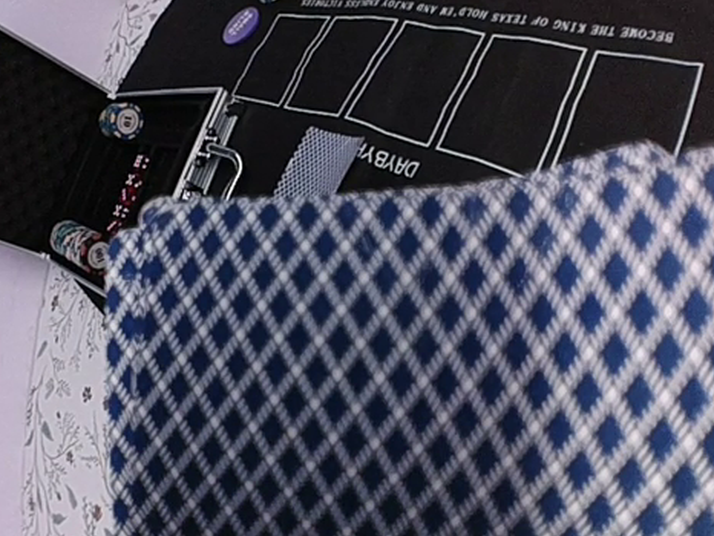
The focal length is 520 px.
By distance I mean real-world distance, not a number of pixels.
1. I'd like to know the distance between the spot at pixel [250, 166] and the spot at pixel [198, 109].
3.3 inches
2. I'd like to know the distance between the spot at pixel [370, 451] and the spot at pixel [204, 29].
22.9 inches
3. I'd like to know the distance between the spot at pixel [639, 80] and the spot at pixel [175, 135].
15.6 inches
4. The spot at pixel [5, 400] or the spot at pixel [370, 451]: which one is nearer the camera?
the spot at pixel [370, 451]
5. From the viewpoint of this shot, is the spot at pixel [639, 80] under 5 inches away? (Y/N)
N
